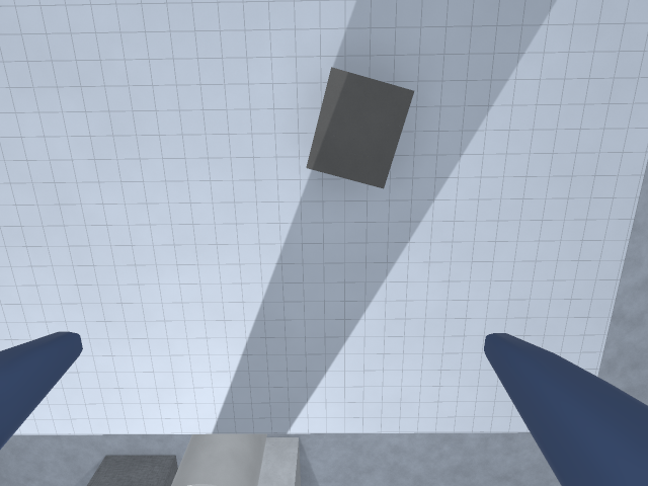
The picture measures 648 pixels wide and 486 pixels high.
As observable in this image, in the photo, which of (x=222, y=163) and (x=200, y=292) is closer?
(x=222, y=163)

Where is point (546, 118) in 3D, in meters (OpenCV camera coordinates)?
(0.166, -0.093, 0.307)

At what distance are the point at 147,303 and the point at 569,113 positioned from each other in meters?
0.37

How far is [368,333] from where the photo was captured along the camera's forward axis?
14.42 inches

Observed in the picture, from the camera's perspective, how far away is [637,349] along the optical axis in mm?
1437

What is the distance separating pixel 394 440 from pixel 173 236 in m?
1.50

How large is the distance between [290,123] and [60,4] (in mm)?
176

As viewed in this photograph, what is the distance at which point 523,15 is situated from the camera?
286 millimetres

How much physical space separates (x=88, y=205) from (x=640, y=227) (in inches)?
60.23

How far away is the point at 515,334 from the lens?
365mm

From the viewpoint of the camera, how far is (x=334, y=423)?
1.305 feet

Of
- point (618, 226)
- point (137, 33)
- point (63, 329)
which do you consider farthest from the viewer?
point (63, 329)

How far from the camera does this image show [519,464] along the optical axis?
160.3 centimetres

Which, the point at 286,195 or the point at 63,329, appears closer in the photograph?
the point at 286,195

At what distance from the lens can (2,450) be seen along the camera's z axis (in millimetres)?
1604

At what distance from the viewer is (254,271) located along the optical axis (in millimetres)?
349

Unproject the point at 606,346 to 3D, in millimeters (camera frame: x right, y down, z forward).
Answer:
(985, 361, 1435)

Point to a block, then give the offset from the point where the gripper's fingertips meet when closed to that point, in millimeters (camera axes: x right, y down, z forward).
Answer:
(358, 128), offset (34, -102, 156)
